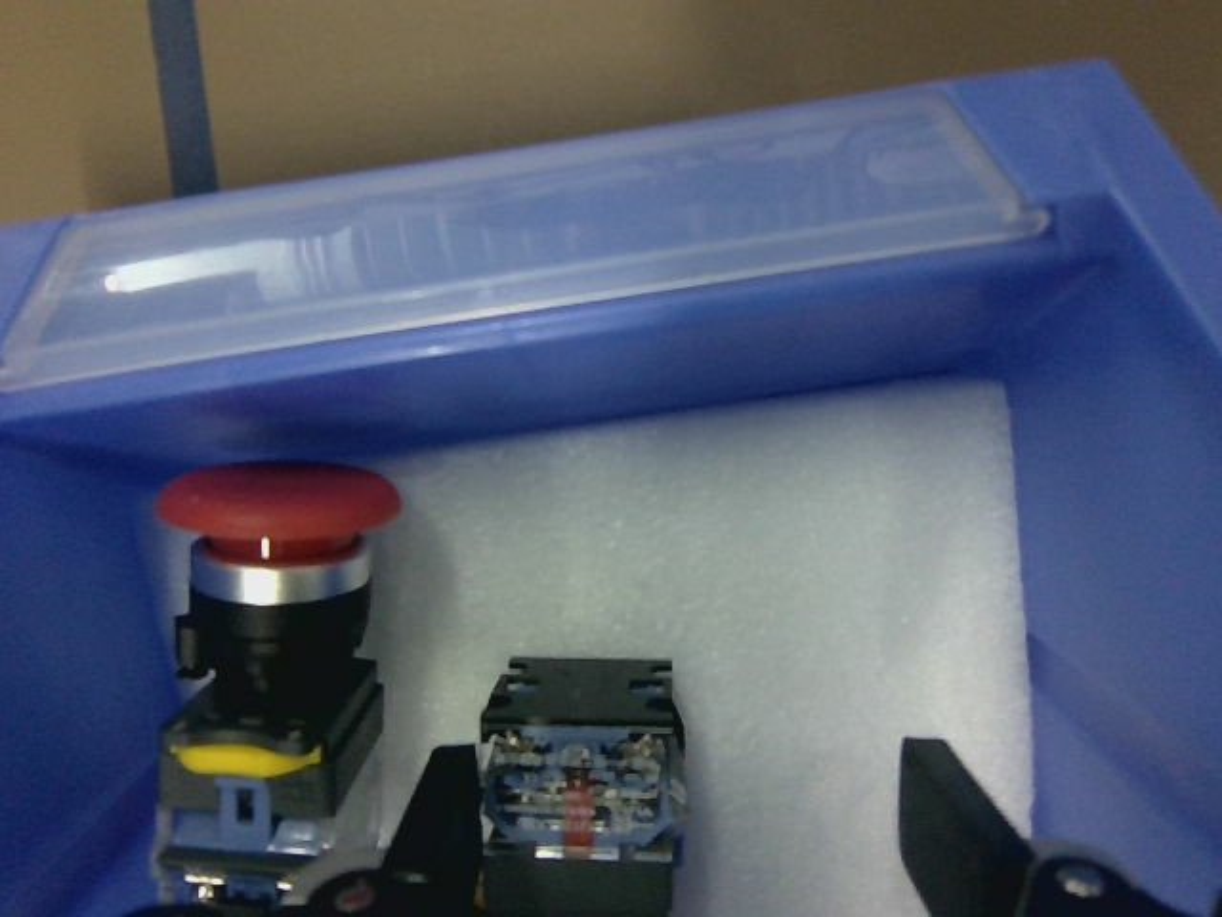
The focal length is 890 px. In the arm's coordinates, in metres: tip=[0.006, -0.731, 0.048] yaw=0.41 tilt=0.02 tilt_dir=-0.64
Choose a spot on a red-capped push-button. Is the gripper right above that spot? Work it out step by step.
Red-capped push-button: pixel (275, 554)
Spot straight below the gripper: (685, 779)
Offset right in the picture ≈ -0.068 m
Offset up in the picture ≈ 0.045 m
Picture right, in the arm's axes = (cos(yaw), sin(yaw)) = (cos(0.41), sin(0.41)) = (0.917, 0.399)
Picture up, in the arm's axes = (-sin(yaw), cos(yaw)) = (-0.399, 0.917)
Move = offset right × picture right + offset up × picture up = -0.068 × (0.917, 0.399) + 0.045 × (-0.399, 0.917) = (-0.080, 0.014) m
Goal = tip + move = (0.006, -0.731) + (-0.080, 0.014) = (-0.074, -0.717) m
Distance to move = √((-0.080)² + 0.014²) = 0.081 m
Lined up (within 0.02 m)? 0.081 ≥ 0.02, so no
